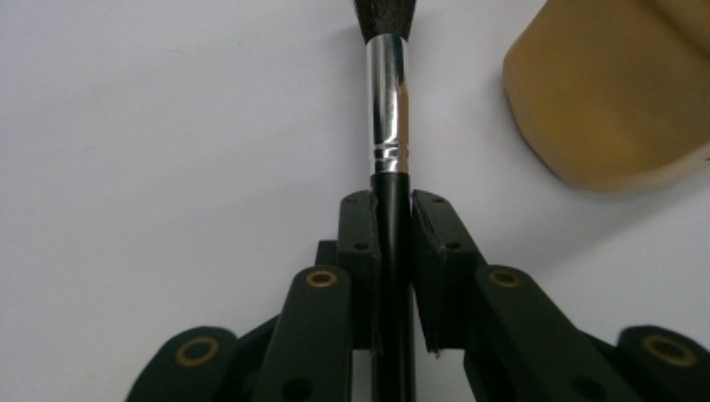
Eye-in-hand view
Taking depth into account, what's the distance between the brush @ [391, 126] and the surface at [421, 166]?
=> 0.039 m
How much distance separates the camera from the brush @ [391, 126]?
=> 0.092 m
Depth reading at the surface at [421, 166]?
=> 0.128 m
